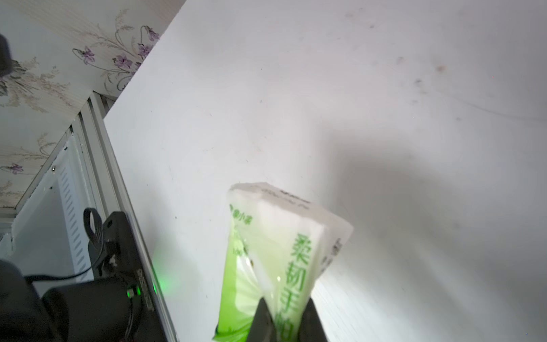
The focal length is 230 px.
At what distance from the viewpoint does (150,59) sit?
31.5 cm

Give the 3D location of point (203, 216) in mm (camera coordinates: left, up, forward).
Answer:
(67, -41, 221)

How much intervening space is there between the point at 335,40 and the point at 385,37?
3.8cm

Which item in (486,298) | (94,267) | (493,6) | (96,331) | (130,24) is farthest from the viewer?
(130,24)

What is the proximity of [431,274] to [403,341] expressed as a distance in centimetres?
4.1

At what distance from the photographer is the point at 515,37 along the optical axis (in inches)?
5.34

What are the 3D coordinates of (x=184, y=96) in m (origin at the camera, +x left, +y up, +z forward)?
(0.101, 0.079, 0.266)

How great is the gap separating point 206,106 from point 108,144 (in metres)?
0.18

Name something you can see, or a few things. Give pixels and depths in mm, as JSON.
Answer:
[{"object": "light green tissue pack", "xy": [277, 245], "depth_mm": 82}]

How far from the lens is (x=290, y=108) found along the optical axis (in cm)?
19.8

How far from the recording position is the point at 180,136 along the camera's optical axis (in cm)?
25.7

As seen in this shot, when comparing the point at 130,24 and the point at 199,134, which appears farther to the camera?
the point at 130,24

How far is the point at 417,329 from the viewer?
0.13m

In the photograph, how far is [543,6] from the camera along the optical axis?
0.435 feet

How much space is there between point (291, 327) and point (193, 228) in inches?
6.73

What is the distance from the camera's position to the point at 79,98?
368 millimetres

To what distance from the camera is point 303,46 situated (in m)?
0.20

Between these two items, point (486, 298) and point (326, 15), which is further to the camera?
point (326, 15)
